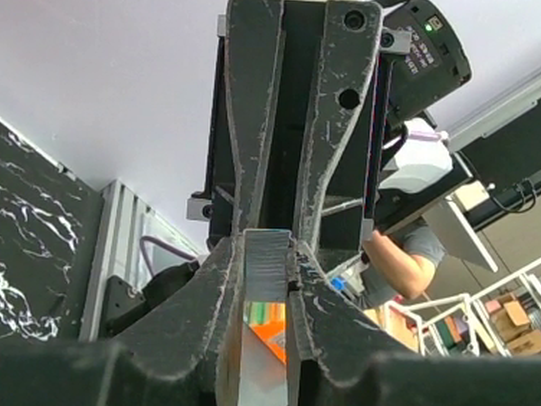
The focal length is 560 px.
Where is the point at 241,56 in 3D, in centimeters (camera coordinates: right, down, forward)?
(-1.1, -5.5, 20.9)

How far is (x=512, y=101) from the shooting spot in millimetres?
891

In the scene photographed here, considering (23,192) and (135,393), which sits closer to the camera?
(135,393)

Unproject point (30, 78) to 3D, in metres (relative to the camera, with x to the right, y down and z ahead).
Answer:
(-0.334, -0.174, 0.770)

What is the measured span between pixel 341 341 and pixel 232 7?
0.17 metres

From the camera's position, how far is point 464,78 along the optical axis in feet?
1.01

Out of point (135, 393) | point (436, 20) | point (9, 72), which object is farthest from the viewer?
point (9, 72)

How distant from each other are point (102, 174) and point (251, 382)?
0.41 metres

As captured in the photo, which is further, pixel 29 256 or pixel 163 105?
pixel 163 105

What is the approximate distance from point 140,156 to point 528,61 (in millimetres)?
635

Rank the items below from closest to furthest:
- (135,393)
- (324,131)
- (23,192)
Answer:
(135,393)
(324,131)
(23,192)

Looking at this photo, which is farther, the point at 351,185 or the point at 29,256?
the point at 29,256

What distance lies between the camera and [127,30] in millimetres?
755

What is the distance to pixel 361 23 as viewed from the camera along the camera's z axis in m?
0.21

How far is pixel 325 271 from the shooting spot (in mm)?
216

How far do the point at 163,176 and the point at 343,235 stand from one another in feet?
2.43

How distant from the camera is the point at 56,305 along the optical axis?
641 millimetres

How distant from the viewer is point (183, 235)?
1004 millimetres

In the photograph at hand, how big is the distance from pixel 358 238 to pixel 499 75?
77.0 cm

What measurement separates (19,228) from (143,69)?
283 millimetres

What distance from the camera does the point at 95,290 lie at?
0.70 m

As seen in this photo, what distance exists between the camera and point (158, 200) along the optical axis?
3.158ft

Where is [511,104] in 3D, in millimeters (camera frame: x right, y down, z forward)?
(387, -159, 893)
